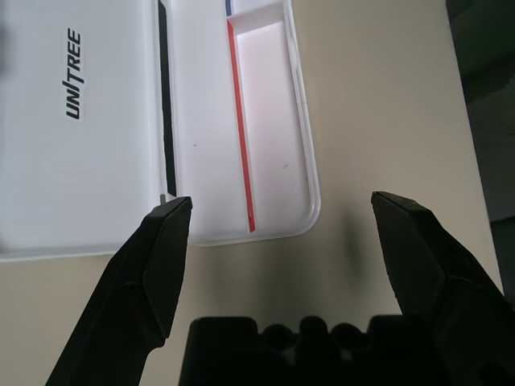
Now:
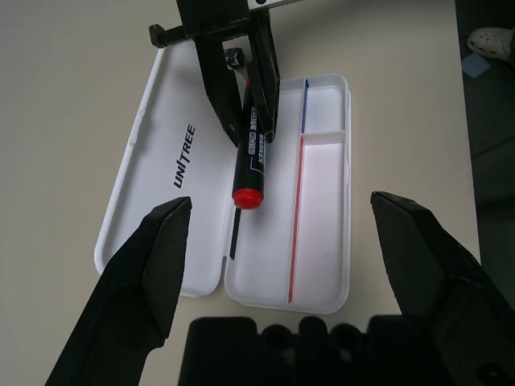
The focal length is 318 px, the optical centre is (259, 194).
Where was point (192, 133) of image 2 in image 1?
[78, 41]
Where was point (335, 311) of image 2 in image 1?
[306, 230]
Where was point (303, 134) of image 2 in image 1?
[230, 17]
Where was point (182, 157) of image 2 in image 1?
[70, 76]
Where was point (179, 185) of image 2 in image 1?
[76, 115]
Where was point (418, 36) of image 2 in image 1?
out of view
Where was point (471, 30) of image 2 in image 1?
out of view
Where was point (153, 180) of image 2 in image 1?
[31, 113]
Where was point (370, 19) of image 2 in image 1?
out of view
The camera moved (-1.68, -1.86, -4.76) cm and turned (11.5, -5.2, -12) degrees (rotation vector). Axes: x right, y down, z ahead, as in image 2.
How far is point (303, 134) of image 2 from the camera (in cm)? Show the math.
In image 1: (230, 17)
Lens distortion: small
Corrected for the turn = (230, 17) rotated by (-11.5, 5.2, 12) degrees = (288, 94)
Disparity in y = 94 - 134 = -40 px
Pixels from centre = 94 - 194 = -100 px
Depth = (focal length * move down - pixels from centre * move ahead) / disparity = (318 * (-1.86) - (-100) * (-4.76)) / (-40) = (-591.48 - 476) / (-40) = -1067.48 / (-40) = 26.7 cm
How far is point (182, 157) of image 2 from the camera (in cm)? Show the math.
In image 1: (70, 76)
Lens distortion: small
Corrected for the turn = (70, 76) rotated by (-11.5, 5.2, 12) degrees = (136, 118)
Disparity in x = 136 - 182 = -46 px
Pixels from centre = 136 - 259 = -123 px
Depth = (focal length * move right - pixels from centre * move ahead) / disparity = (318 * (-1.68) - (-123) * (-4.76)) / (-46) = (-534.24 - 585.48) / (-46) = -1119.72 / (-46) = 24.3 cm
